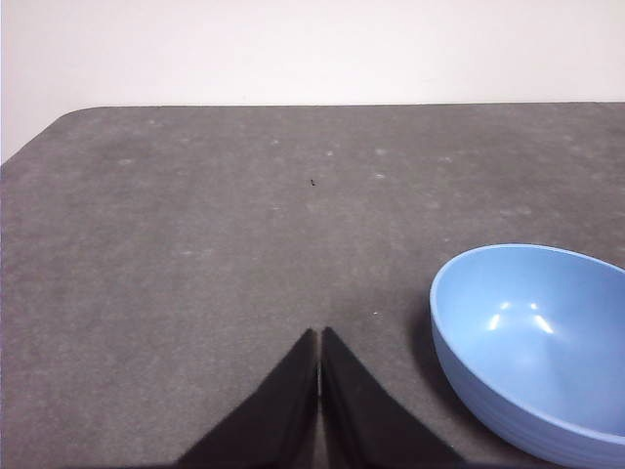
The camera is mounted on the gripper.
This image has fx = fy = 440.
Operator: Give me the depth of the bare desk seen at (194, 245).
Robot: 37.0 cm
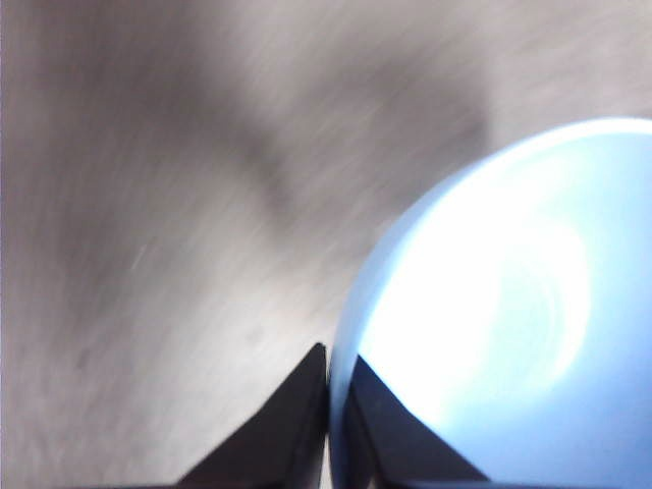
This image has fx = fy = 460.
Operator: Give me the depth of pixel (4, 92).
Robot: 18.3 cm
